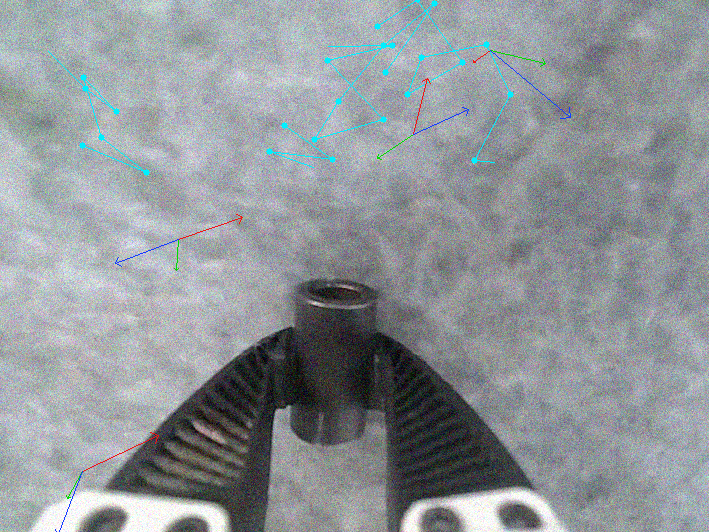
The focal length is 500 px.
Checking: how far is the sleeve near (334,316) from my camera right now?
104 mm

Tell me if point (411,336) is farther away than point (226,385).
yes

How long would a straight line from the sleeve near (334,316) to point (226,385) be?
25 mm

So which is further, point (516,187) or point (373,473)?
point (373,473)

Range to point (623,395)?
128 mm

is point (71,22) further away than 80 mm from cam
yes

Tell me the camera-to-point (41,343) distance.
120 mm

